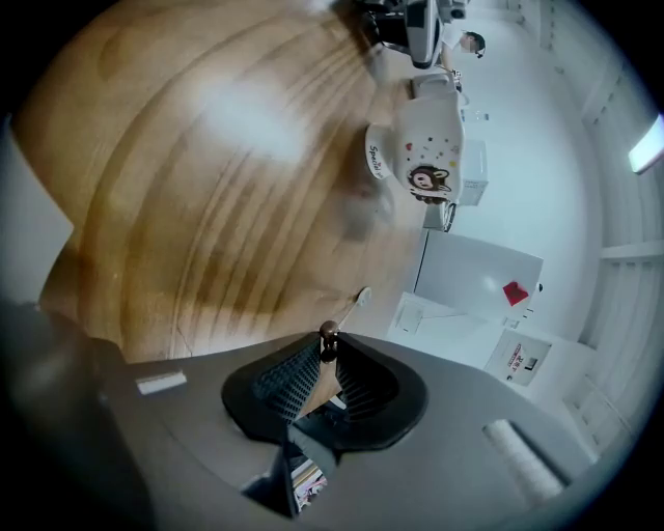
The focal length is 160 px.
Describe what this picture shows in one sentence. A fisheye view from a gripper with black jaws shows a shiny brown wood-grain surface, with a white cartoon-decorated chair, white walls and part of a person in the background.
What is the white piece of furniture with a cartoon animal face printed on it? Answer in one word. Chair
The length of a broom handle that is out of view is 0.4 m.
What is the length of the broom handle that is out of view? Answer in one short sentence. The broom handle is 0.4 m long.
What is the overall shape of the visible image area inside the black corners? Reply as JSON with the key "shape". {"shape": "round"}
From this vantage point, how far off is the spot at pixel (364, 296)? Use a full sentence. From where the picture was taken, the spot at pixel (364, 296) is about 22.0 centimeters away.
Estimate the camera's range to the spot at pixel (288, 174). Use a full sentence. From where the picture was taken, the spot at pixel (288, 174) is about 9.0 centimeters away.
